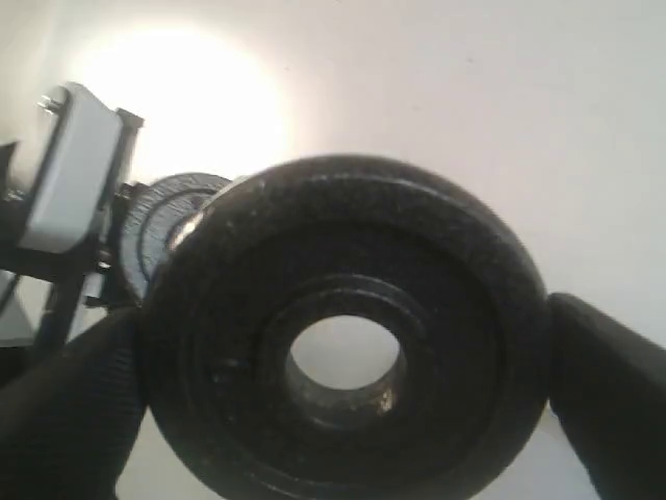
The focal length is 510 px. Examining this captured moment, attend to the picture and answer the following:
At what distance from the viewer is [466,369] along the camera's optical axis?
9.6cm

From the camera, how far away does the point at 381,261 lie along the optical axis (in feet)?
0.30

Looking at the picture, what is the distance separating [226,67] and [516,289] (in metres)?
0.50

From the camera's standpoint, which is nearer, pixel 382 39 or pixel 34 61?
pixel 382 39

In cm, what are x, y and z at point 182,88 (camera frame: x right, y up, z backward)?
(-17.1, 15.9, -59.1)

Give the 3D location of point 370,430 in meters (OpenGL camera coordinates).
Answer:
(0.006, -0.030, -0.076)

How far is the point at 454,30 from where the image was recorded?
1.122ft

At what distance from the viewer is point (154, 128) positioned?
0.62m

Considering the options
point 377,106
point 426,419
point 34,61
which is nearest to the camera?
point 426,419

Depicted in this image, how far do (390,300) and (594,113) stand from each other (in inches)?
8.87

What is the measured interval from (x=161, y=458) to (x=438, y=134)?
37.0 cm

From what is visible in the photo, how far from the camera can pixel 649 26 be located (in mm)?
258

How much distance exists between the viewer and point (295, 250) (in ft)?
0.30

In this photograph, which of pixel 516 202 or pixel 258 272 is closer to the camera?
pixel 258 272

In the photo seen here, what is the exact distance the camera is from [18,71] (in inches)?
44.94

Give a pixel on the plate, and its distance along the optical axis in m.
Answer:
(457, 314), 0.094 m

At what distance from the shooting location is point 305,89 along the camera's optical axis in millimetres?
436

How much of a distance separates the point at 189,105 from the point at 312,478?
555 mm
